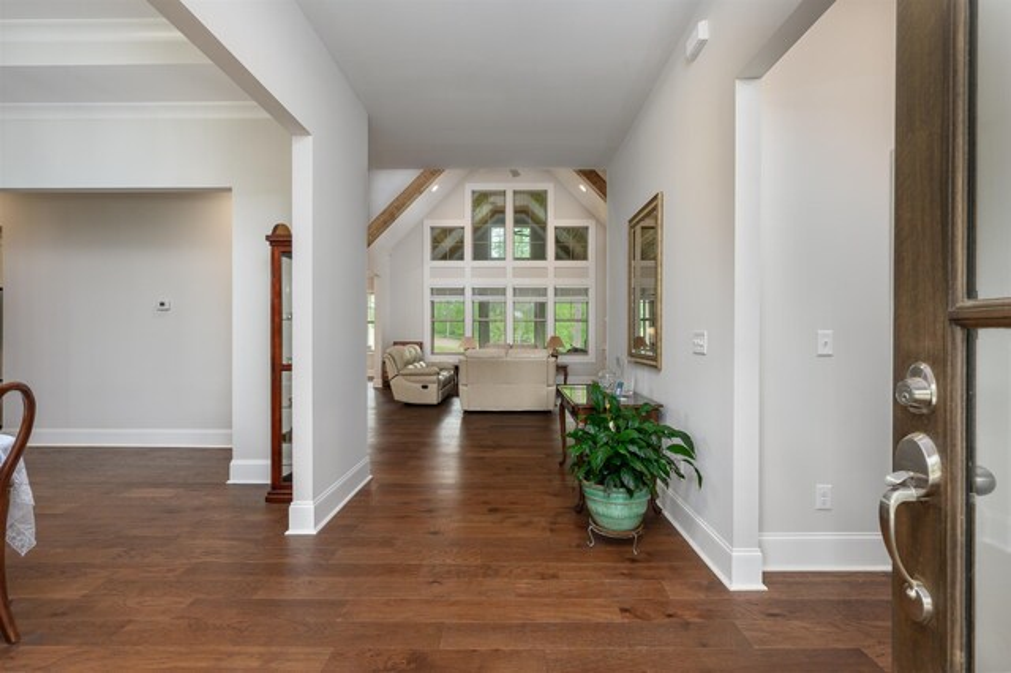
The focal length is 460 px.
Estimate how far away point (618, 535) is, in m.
2.354
